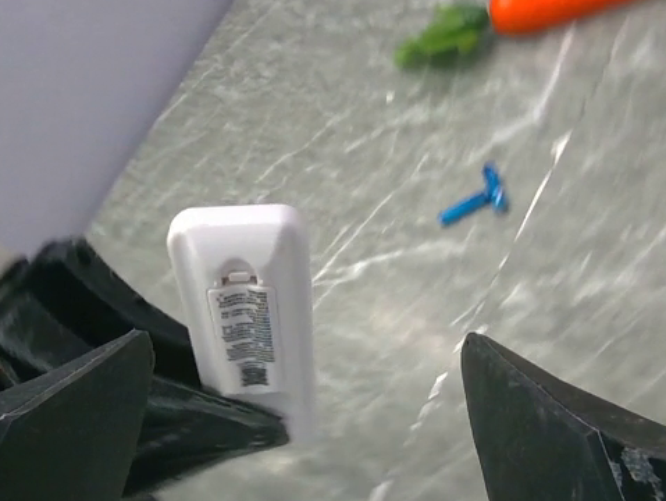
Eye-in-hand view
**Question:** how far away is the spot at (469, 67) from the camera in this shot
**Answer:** 517 mm

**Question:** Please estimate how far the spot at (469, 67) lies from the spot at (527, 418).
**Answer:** 472 mm

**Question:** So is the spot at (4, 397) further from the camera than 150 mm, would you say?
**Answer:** nope

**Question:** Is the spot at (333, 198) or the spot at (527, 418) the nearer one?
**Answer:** the spot at (527, 418)

